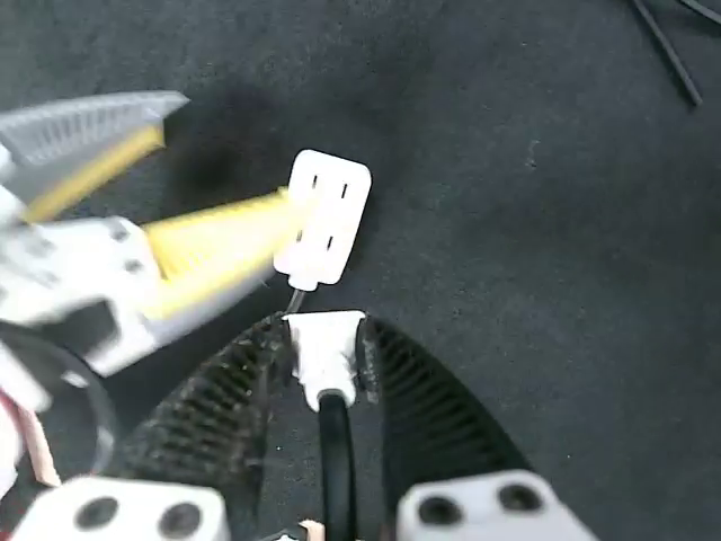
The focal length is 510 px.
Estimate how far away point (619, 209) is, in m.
0.215
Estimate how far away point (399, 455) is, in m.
0.087
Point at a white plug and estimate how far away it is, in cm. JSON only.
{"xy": [327, 351], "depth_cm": 13.3}
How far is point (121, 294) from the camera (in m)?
0.130
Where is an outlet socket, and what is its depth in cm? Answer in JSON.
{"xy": [327, 213], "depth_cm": 19.9}
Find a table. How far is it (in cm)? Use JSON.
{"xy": [542, 225], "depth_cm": 21.8}
